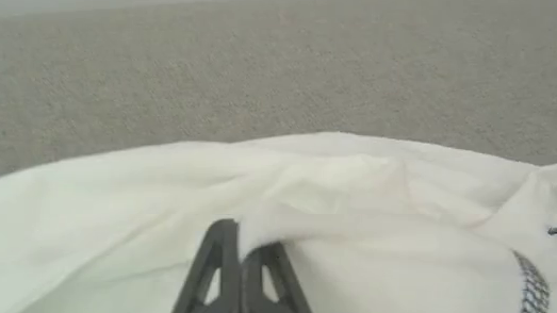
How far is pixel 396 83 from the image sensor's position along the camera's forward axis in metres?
0.35

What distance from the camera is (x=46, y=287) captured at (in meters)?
0.19

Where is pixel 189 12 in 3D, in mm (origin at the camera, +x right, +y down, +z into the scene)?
(-65, -104, 377)

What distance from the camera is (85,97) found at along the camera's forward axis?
28.5 cm

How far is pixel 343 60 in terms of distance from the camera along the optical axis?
14.14 inches

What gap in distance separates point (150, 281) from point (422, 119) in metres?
0.20

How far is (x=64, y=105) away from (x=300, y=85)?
13.8cm

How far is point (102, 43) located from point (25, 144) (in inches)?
4.09

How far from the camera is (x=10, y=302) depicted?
18.5 cm

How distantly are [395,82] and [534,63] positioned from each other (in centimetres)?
13.5

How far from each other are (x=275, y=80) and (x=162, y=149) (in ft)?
0.35

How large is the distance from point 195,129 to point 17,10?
28.3 cm

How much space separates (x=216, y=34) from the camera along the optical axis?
359 millimetres

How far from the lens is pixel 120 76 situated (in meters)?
0.31

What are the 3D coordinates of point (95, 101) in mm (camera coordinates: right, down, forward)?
(-100, -30, 283)

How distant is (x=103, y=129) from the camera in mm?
268

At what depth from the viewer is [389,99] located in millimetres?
333

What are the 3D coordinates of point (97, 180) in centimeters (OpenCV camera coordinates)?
(-7.9, 1.1, 22.6)
